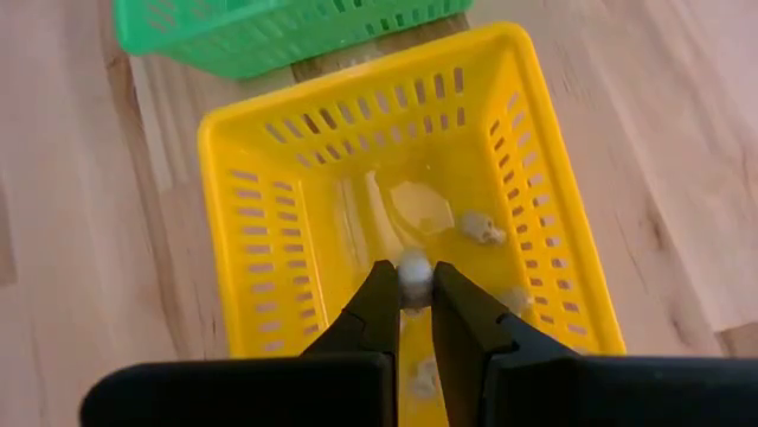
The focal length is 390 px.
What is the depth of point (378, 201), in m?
0.174
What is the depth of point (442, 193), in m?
0.169
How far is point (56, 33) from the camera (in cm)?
22.1
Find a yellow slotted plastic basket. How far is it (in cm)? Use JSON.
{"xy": [351, 160], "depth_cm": 17.2}
